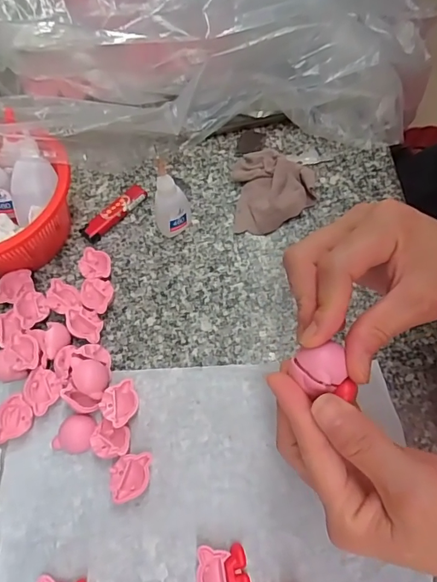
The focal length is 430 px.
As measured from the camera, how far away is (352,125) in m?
0.47

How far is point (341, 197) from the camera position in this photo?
17.14 inches

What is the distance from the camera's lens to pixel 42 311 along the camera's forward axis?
1.264 feet

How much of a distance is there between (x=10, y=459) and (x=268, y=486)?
0.20 metres

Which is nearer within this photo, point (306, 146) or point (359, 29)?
point (359, 29)

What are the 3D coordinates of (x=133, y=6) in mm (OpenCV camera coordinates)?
(-72, -242, 379)

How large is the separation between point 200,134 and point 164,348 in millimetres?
222

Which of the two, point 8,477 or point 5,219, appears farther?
point 5,219

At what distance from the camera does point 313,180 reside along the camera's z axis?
1.432 feet

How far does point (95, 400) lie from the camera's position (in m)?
0.34

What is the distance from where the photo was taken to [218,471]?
32.0 centimetres

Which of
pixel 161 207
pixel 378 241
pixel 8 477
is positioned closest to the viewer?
pixel 378 241

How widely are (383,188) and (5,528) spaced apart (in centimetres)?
44.1

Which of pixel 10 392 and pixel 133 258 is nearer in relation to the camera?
pixel 10 392

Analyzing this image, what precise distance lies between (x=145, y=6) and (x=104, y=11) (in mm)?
36

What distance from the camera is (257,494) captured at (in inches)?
12.24

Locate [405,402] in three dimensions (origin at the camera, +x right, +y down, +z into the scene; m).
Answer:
(0.149, 0.089, 0.336)

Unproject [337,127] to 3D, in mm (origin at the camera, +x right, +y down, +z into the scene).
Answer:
(130, -178, 472)

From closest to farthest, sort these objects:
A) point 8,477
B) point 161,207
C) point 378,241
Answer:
point 378,241, point 8,477, point 161,207

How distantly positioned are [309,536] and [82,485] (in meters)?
0.17

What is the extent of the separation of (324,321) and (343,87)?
306 mm

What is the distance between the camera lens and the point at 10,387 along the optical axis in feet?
1.19

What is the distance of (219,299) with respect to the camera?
1.281ft
